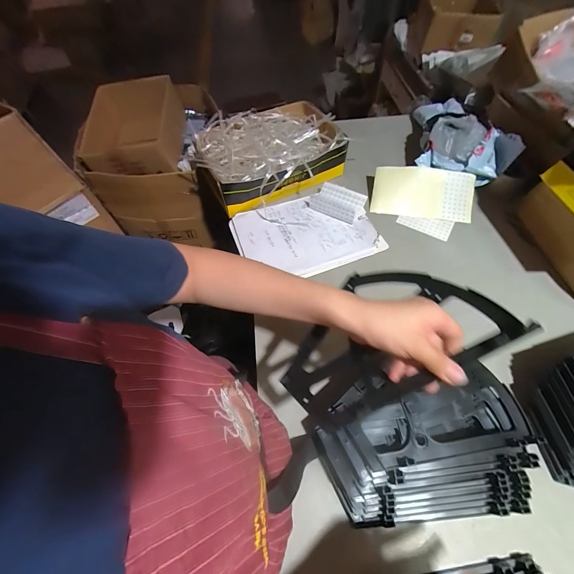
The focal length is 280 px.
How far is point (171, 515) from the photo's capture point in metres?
0.175

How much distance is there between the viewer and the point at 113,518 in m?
0.146

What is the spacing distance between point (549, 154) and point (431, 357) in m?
0.677

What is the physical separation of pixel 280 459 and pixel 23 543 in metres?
0.279

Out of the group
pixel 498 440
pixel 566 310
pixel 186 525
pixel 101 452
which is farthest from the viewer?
pixel 566 310

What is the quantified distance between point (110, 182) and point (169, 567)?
36.32 inches

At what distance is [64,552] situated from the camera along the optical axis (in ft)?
0.429

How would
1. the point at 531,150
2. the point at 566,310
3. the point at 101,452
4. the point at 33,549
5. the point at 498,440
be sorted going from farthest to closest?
the point at 531,150, the point at 566,310, the point at 498,440, the point at 101,452, the point at 33,549

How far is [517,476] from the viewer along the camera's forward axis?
1.272 ft

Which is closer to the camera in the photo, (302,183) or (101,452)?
(101,452)

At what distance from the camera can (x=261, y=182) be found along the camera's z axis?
64.9cm

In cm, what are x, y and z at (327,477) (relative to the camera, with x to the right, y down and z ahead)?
(6.0, 28.8, 42.4)

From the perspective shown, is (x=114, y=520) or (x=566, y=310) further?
(x=566, y=310)

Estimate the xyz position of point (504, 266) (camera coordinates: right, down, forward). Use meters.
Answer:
(0.469, -0.045, 0.604)

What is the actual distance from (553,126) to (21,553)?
0.972m

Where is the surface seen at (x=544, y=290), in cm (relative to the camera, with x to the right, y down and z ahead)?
(54.4, 0.8, 59.4)

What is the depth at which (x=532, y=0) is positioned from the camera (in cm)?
104.0

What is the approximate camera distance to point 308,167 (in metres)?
0.685

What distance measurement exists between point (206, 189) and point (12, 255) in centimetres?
72.1

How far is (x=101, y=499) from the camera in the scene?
0.485 feet

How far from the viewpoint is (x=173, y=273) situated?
32.2cm

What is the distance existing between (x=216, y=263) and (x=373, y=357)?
0.235 metres
